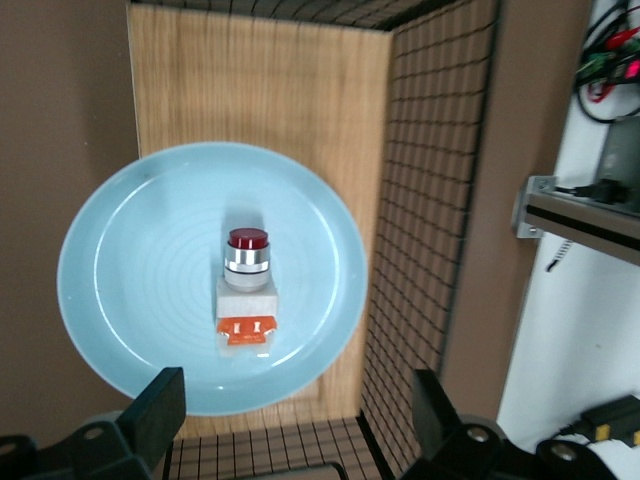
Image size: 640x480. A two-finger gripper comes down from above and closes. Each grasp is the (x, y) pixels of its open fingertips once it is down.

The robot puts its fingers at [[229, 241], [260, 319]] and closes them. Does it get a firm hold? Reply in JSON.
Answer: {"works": false, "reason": "too_narrow"}

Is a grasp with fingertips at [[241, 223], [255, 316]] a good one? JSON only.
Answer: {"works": false, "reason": "finger_hits_object"}

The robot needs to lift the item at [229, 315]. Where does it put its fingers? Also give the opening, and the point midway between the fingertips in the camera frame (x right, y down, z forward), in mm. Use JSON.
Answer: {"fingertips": [[198, 282], [290, 280]], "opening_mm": 58, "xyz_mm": [-50, 24, 250]}

